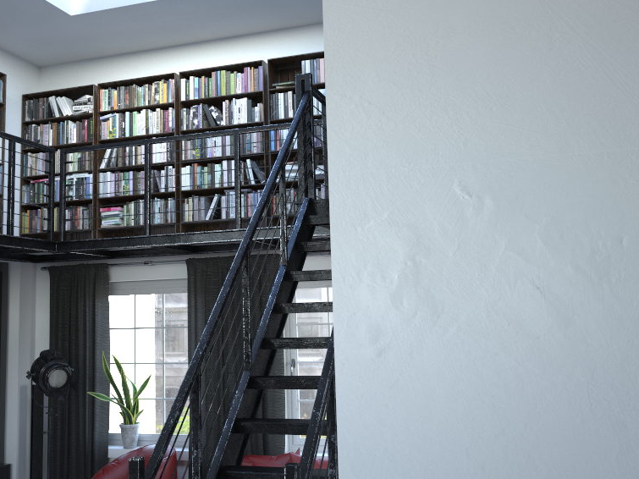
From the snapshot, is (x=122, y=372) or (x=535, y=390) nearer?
(x=535, y=390)

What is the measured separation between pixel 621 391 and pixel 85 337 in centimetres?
636

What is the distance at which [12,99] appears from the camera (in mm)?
7428

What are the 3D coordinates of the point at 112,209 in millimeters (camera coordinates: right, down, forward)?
(-1988, -289, 7149)

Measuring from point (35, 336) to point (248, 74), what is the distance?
11.3ft

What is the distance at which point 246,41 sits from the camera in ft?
23.6

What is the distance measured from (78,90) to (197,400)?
5.32 m

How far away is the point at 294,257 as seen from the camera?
4285 millimetres

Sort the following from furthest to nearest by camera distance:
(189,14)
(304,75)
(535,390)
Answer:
(189,14) > (304,75) > (535,390)

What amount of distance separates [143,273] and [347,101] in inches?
223

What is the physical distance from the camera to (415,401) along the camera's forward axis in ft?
6.05

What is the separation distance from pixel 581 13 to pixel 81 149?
546cm

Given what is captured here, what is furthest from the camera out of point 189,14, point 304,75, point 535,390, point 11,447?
point 11,447

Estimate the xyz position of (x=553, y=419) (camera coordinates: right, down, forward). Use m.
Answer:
(0.54, 0.41, 1.75)

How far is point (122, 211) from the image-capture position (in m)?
7.18

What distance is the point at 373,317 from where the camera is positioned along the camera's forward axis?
189 centimetres

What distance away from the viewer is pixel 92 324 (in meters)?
7.27

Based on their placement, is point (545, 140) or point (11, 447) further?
point (11, 447)

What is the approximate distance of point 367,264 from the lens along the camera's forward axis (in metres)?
1.91

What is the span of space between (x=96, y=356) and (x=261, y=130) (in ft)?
9.63

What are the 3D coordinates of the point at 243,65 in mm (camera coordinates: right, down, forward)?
(-709, -1618, 6911)

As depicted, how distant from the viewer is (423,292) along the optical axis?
186cm

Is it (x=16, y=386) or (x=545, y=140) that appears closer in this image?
(x=545, y=140)
